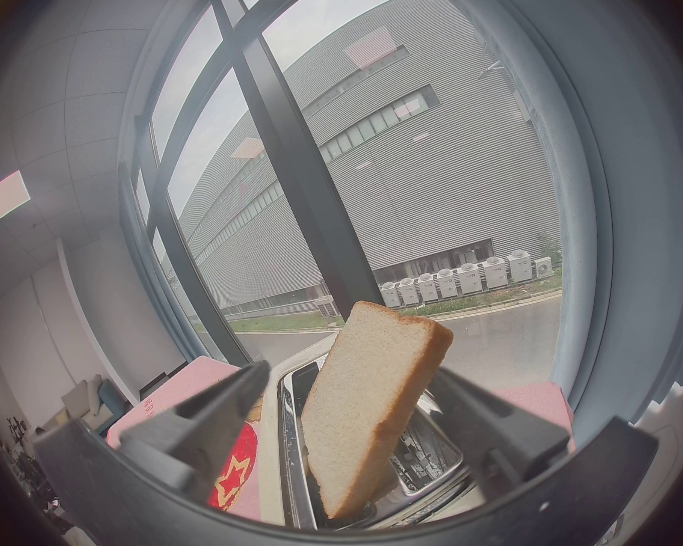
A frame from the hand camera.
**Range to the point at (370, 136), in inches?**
18.1 in

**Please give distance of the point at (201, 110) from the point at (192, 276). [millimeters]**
1219 mm

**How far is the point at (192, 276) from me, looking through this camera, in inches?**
54.2 in

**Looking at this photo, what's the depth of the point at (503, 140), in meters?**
0.322 m

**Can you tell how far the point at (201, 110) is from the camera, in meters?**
0.698 m

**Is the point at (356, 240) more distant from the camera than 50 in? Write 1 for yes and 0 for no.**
0

